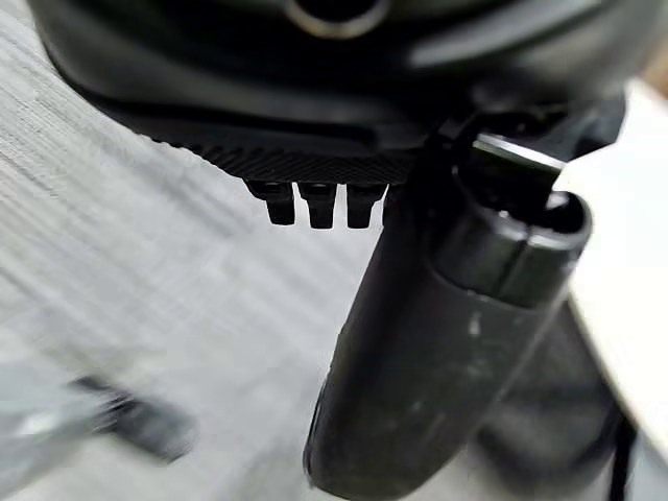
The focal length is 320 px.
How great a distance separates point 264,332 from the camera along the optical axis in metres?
0.610

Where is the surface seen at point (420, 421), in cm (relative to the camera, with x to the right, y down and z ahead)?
(1.6, 3.4, 7.0)

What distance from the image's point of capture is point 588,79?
0.147 ft

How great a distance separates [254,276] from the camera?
643 mm

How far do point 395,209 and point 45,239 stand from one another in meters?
0.688

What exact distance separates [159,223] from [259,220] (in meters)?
0.188

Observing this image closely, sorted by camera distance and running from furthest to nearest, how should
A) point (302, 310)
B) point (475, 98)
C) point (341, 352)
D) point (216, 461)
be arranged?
point (302, 310)
point (216, 461)
point (341, 352)
point (475, 98)

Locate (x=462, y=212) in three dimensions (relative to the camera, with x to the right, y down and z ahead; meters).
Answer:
(0.017, -0.008, 0.048)

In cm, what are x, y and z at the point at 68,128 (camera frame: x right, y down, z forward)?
(-52.9, -25.8, 59.7)

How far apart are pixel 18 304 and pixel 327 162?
0.648m

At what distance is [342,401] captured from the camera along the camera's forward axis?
0.254 feet

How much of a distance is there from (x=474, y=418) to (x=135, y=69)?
0.087 meters

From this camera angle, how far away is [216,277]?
61.3 cm

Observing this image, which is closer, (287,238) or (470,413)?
(470,413)

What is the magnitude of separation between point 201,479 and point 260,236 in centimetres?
43.6

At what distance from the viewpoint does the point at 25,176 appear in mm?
543

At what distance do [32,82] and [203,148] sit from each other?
85.1 centimetres

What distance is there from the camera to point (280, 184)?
119 mm

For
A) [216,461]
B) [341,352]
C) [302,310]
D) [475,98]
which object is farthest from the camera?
[302,310]

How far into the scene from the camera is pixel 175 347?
541mm

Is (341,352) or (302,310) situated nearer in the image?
(341,352)

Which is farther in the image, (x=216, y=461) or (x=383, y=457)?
(x=216, y=461)

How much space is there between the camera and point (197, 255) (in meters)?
0.613
